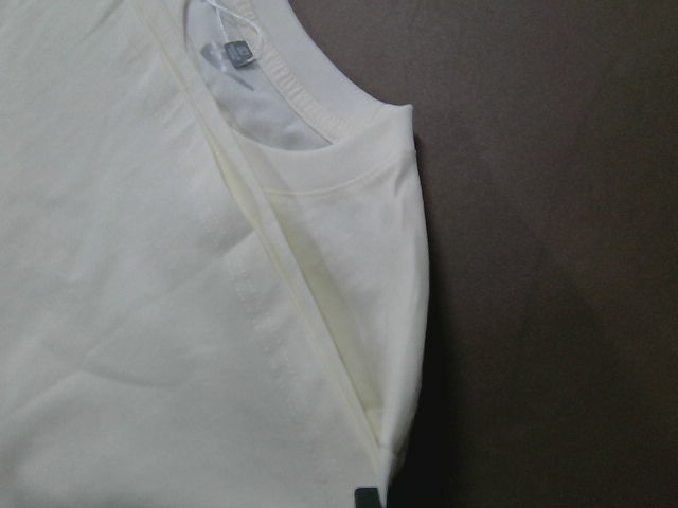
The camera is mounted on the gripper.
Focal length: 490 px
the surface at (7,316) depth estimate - 10.5 inches
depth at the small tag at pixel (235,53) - 9.9 inches
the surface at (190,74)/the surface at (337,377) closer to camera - The surface at (337,377)
